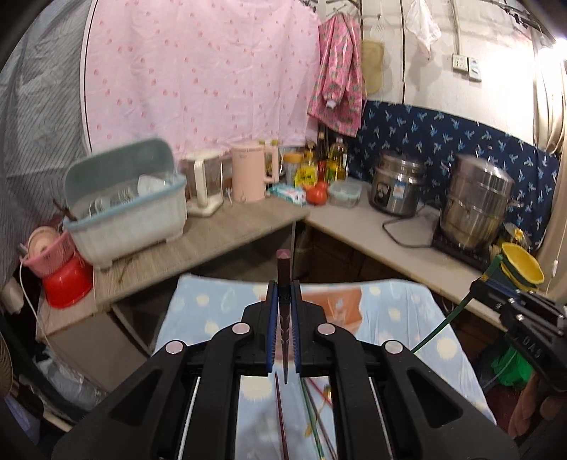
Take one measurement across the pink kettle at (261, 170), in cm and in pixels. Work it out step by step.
Real span ≈ 18.9 cm
Edges: (232, 172), (278, 170)
Span in pixels = √((278 - 232)² + (172 - 170)²) = 46 px
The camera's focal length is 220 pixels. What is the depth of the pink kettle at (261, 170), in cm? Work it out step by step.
Distance from the camera = focal length · real span / span in pixels = 220 · 18.9 / 46 = 90.4 cm
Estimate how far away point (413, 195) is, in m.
0.83
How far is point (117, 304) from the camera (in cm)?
48.2
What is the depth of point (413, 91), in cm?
87.2
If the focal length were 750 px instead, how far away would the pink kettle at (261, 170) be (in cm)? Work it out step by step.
Distance from the camera = focal length · real span / span in pixels = 750 · 18.9 / 46 = 308.2 cm
